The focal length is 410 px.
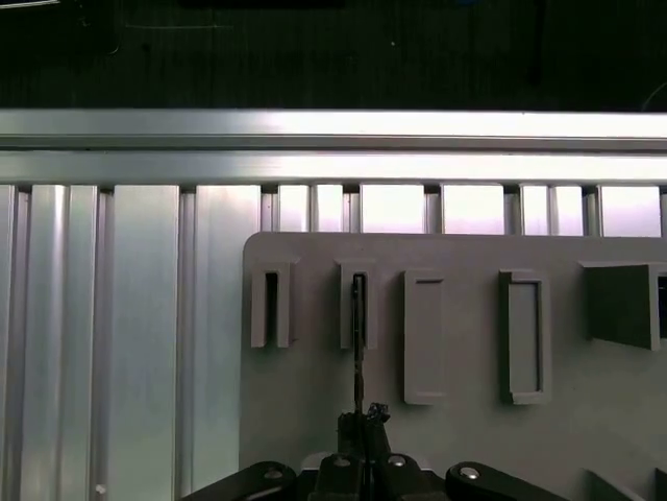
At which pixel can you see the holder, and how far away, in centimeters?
[459,271], 19.3 centimeters

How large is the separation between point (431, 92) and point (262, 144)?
0.965 meters

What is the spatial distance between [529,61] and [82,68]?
1.143 meters

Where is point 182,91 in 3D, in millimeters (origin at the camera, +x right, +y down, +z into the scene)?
(-373, -412, 1027)

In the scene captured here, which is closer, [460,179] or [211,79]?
[460,179]

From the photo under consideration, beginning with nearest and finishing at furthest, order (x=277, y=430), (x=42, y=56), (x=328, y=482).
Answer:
(x=328, y=482)
(x=277, y=430)
(x=42, y=56)

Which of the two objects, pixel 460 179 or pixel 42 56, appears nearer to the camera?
pixel 460 179

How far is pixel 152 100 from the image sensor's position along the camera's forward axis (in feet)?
3.362

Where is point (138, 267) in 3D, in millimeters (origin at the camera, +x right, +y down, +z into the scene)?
(-93, 6, 197)

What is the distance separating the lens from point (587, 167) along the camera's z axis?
205 millimetres

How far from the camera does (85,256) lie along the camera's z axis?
196 millimetres

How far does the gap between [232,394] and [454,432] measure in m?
0.105

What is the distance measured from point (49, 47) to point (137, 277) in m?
1.161

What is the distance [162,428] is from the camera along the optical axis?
193 millimetres

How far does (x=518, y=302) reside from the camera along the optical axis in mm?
185

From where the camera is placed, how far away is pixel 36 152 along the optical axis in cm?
19.9

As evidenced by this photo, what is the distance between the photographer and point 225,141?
20.2cm

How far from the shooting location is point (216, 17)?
1.040 m

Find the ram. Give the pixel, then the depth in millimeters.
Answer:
(356, 334), 174 millimeters
